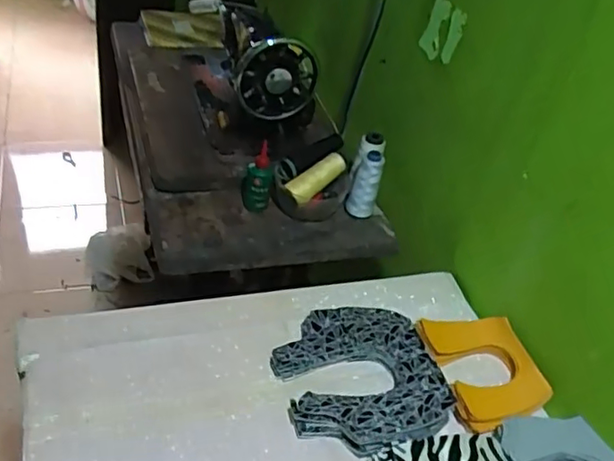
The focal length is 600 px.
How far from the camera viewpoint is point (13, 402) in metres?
1.398

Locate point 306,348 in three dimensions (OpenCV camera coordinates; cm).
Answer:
(-0.2, 14.8, 74.8)

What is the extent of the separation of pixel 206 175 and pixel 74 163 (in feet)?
4.569

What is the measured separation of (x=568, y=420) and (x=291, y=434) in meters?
0.316

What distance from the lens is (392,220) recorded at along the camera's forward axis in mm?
1028

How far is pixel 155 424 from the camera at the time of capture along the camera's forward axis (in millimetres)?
653

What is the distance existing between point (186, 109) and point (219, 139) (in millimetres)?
146

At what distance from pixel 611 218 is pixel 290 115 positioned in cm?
52.2

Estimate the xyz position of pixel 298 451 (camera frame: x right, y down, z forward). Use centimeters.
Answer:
(-1.1, 24.5, 65.5)

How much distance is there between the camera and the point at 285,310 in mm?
789

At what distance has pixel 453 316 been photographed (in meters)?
0.873

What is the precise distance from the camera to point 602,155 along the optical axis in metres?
0.652

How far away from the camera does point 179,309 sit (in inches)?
29.96

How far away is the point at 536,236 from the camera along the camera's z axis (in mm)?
759

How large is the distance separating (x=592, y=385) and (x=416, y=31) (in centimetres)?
58.0

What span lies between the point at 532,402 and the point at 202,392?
1.291 ft

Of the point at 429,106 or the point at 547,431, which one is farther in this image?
the point at 429,106

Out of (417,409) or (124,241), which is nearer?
(417,409)

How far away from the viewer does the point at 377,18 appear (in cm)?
100.9

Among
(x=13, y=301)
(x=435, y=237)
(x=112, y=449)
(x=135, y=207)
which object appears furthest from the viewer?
(x=135, y=207)

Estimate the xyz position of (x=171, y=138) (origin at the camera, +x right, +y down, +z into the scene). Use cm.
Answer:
(-24.4, -16.4, 105.3)

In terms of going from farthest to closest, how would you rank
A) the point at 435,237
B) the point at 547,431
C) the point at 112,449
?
the point at 435,237 > the point at 547,431 > the point at 112,449

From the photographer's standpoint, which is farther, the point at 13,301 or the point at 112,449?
the point at 13,301
